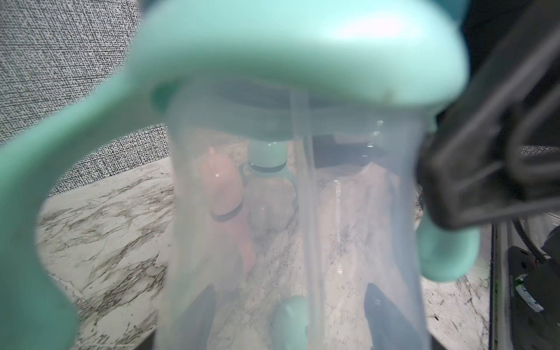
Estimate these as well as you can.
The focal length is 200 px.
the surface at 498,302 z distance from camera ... 29.2 cm
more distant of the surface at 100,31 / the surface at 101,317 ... the surface at 100,31
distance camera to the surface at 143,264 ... 28.9 cm
